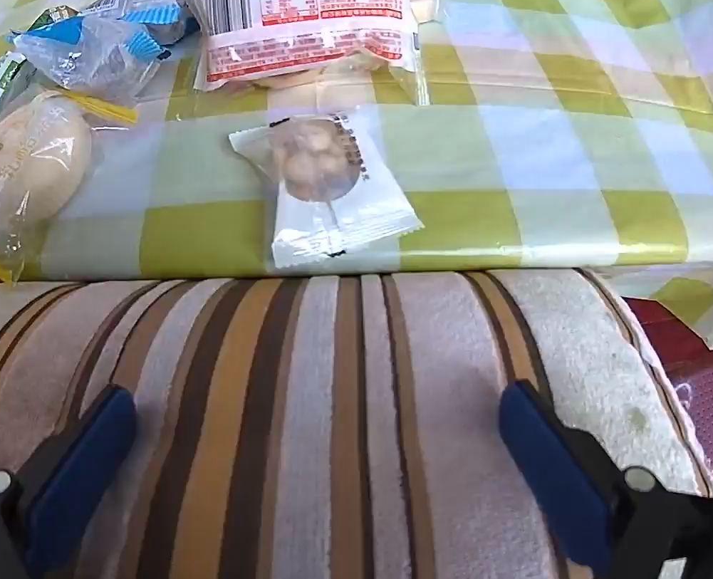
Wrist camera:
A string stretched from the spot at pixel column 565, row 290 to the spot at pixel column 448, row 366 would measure 8cm.
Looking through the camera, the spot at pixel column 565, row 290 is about 16cm away.
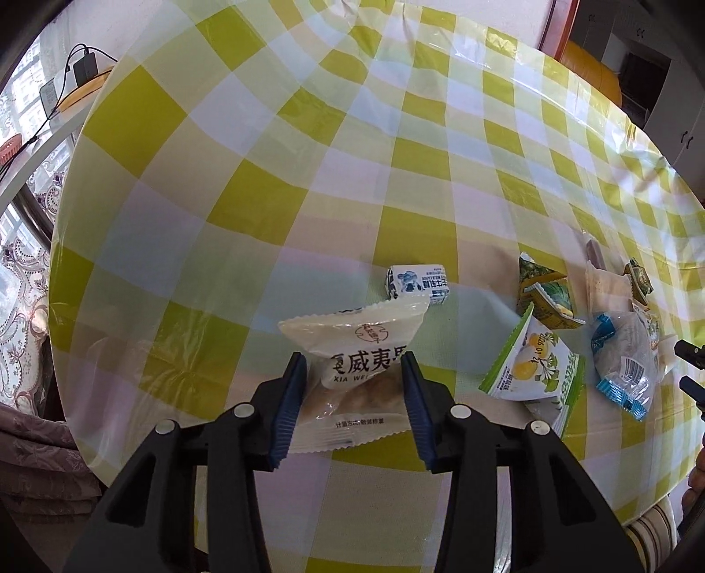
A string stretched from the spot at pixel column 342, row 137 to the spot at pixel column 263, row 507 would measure 27cm.
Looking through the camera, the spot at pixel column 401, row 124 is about 25cm away.
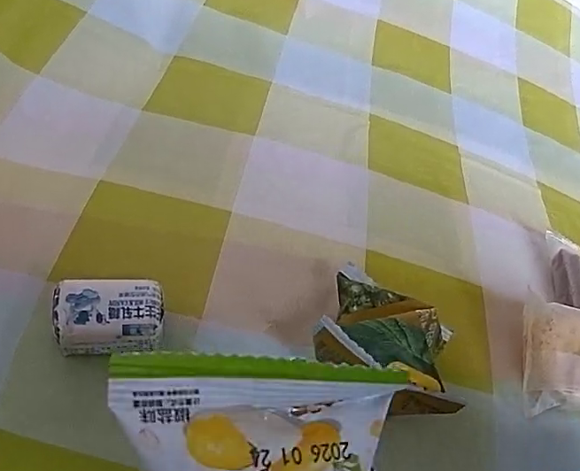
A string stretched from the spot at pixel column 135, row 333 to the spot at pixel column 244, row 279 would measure 5cm.
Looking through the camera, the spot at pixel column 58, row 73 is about 25cm away.
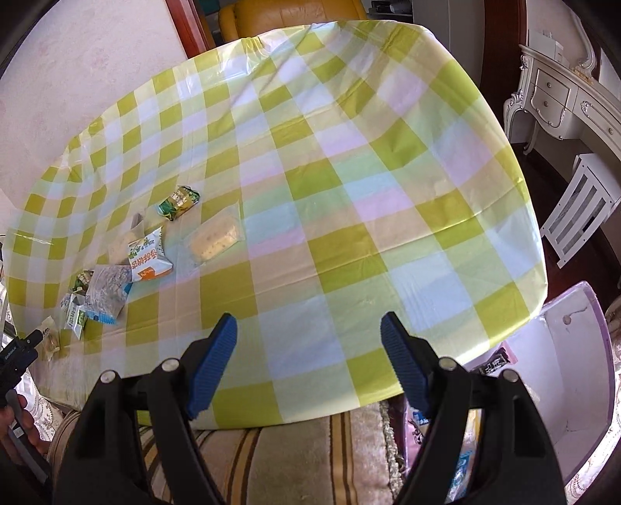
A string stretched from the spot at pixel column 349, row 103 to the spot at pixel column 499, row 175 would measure 23cm.
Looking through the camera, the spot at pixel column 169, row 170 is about 36cm away.
